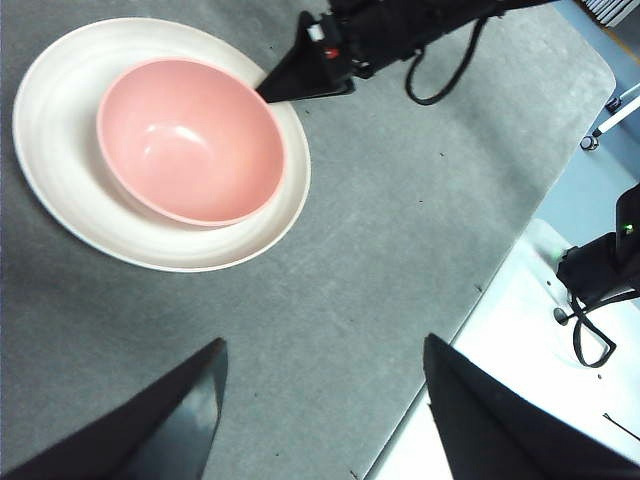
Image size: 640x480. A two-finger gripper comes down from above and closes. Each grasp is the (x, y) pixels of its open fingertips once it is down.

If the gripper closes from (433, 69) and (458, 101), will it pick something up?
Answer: Yes

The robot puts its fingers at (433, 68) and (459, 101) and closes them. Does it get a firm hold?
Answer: Yes

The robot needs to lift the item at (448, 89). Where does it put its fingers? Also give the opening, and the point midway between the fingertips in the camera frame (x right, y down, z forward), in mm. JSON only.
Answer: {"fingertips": [[438, 76], [452, 94]], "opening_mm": 27, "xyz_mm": [136, -179, 524]}

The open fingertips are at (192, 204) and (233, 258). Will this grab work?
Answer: Yes

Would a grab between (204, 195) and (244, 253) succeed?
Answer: Yes

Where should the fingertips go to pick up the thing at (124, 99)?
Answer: [[210, 246], [213, 191]]

